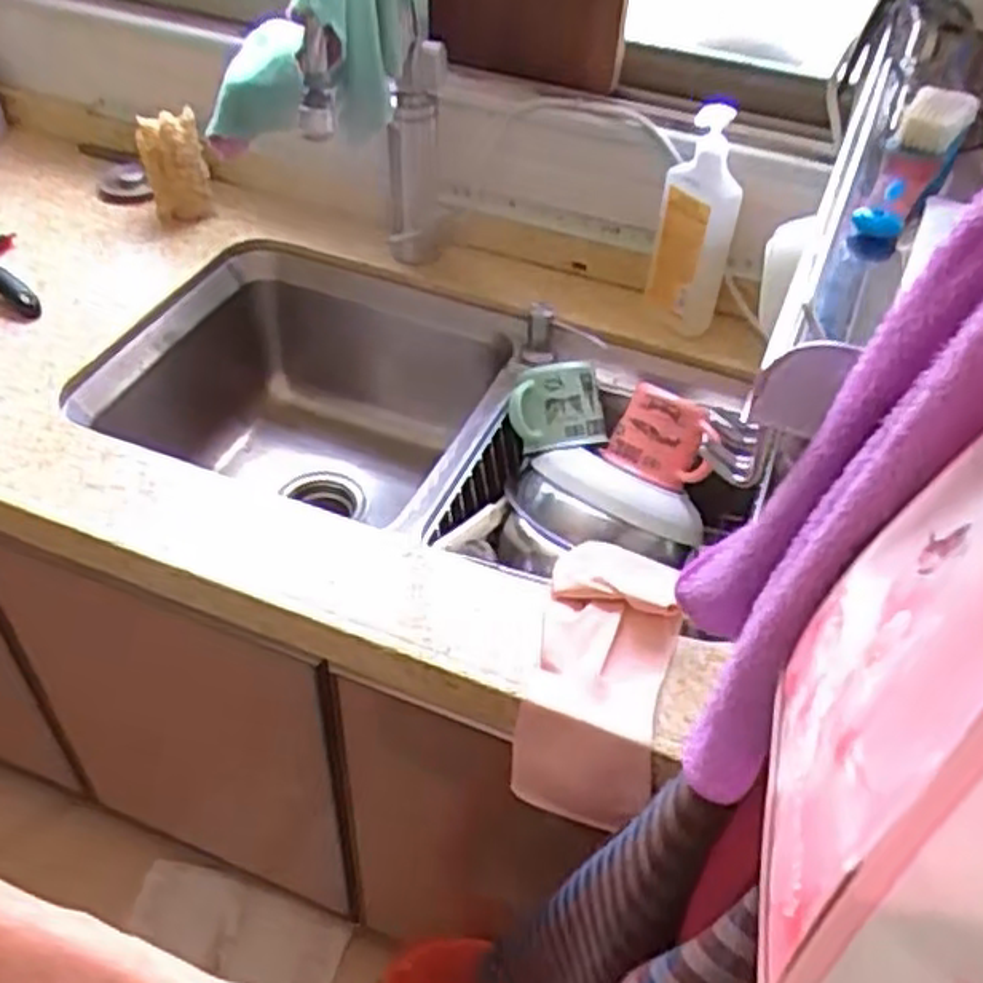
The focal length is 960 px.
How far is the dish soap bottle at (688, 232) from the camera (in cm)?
100.1
